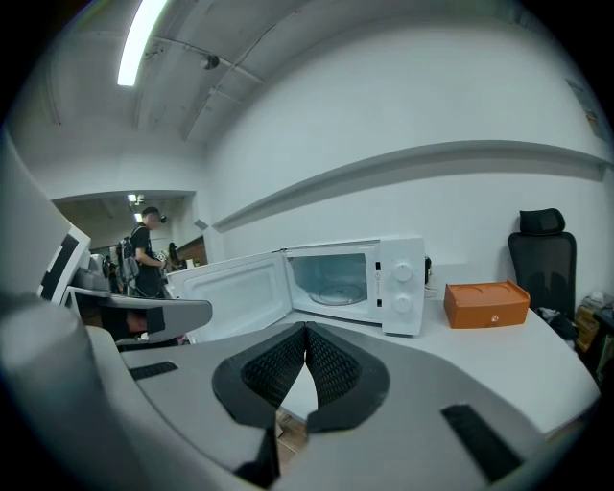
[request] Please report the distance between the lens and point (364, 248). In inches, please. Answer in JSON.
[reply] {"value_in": 14.4}
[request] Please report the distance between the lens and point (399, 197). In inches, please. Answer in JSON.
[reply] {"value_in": 34.3}
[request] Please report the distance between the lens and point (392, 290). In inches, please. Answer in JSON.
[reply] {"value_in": 12.0}
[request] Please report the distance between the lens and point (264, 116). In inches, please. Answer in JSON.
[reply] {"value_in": 48.4}
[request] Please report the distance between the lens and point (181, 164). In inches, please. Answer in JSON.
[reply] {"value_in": 68.8}
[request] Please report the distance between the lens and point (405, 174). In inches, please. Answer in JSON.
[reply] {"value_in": 32.3}
